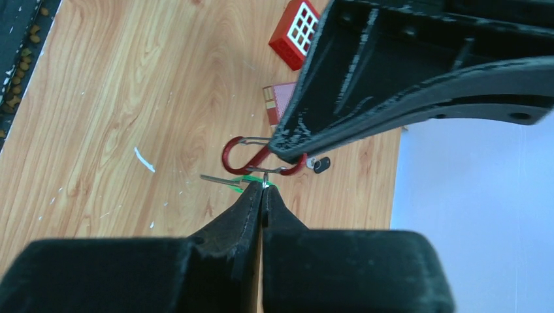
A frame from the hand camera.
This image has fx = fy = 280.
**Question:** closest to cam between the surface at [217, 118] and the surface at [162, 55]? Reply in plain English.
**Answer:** The surface at [162, 55] is in front.

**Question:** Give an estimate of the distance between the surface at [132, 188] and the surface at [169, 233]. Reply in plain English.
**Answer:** Approximately 6.8 cm.

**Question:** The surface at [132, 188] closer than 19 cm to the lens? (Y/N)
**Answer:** N

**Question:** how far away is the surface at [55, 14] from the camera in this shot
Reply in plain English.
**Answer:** Depth: 25.3 cm.

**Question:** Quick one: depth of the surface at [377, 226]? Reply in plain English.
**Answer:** Approximately 64.3 cm.

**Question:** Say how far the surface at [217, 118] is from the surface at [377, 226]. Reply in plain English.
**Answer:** About 46.9 cm, straight-line.

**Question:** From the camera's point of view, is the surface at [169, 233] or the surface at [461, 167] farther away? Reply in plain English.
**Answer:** That would be the surface at [461, 167].

